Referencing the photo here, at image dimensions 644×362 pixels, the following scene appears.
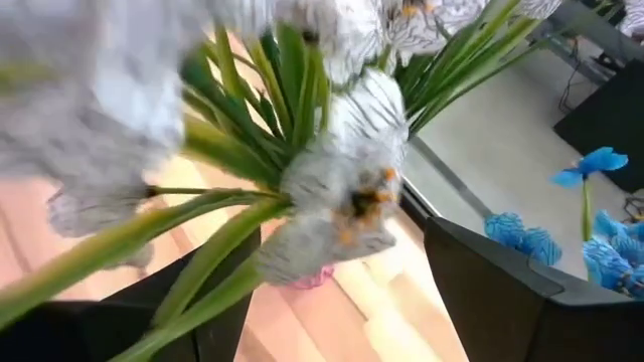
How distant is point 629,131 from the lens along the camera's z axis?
1.90 m

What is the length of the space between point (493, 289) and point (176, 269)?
7.0cm

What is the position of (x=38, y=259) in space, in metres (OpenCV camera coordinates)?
(-0.236, 0.070, 0.271)

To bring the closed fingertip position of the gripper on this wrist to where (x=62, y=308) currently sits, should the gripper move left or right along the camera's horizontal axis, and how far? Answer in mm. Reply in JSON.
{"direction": "left", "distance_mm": 39}

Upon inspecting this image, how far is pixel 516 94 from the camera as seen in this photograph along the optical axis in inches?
94.65

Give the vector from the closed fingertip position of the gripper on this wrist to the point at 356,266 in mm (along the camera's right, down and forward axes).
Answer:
(28, 76, 236)

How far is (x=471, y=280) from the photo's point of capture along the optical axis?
0.269 feet

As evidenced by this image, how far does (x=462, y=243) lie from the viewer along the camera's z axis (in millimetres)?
85

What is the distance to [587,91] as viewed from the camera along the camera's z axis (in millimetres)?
2418

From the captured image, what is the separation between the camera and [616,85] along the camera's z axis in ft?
6.15

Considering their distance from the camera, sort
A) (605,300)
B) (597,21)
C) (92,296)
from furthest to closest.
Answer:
(597,21) → (92,296) → (605,300)

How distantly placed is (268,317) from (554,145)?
2484 millimetres

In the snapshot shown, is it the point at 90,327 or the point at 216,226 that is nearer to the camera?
the point at 90,327

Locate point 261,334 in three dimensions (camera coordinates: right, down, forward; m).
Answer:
(-0.052, 0.138, 0.285)

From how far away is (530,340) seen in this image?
2.50 inches

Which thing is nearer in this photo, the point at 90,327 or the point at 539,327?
the point at 90,327

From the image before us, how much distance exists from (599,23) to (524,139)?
95.9 cm

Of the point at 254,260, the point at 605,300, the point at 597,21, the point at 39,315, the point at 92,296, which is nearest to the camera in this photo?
the point at 39,315

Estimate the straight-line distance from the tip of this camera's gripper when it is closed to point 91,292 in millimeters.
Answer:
267

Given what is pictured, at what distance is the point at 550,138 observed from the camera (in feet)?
7.17

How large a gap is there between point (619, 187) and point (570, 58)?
41.64 inches

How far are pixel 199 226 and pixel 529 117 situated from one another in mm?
2557

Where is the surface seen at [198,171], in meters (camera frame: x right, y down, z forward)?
(-0.134, -0.006, 0.359)

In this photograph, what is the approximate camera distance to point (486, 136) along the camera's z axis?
6.634 feet

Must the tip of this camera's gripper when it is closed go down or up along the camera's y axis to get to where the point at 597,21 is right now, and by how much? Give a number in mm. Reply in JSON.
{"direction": "up", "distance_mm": 1067}

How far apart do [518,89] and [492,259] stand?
2.86 meters

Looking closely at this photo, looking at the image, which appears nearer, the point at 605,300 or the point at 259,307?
the point at 605,300
